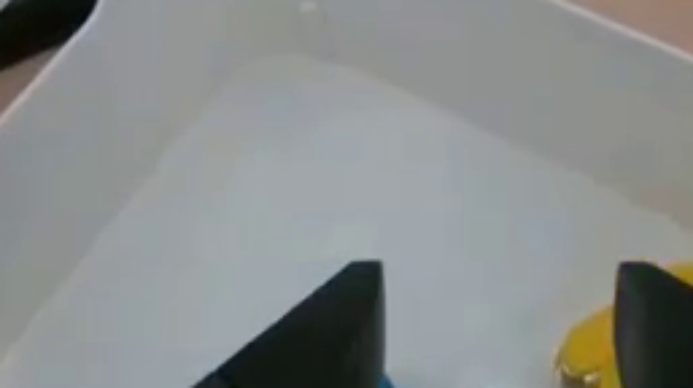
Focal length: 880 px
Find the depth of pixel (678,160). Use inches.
Pixel (678,160) sits about 7 inches away.

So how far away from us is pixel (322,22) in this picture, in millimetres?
Approximately 216 millimetres.

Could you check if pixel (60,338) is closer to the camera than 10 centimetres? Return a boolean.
False

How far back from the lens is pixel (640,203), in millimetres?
It's 198 millimetres away.

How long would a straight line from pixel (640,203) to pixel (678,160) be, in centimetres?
Just about 2 centimetres.

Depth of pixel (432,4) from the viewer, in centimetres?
Looks like 18 centimetres.

